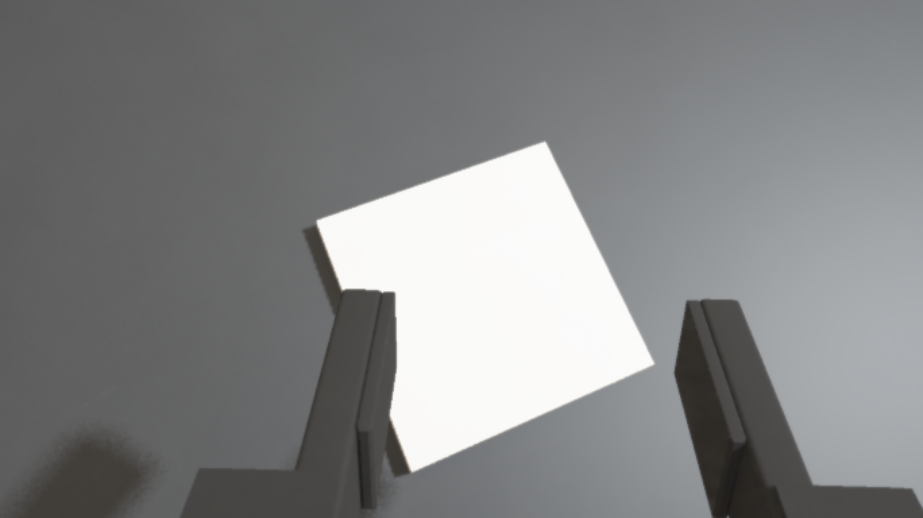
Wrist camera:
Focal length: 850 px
required lateral move for the point at column 277, row 169 ... Left.
required lateral move for the point at column 633, row 430 ... Right.
required lateral move for the point at column 864, row 116 ... Right.
Wrist image vertical direction from the gripper's centerline for the point at column 633, row 430 ... Down.
the tile fingertip range ... 7 centimetres.
the point at column 277, row 169 distance along gripper axis ... 8 centimetres.
viewer distance to the point at column 633, row 430 ... 21 centimetres.
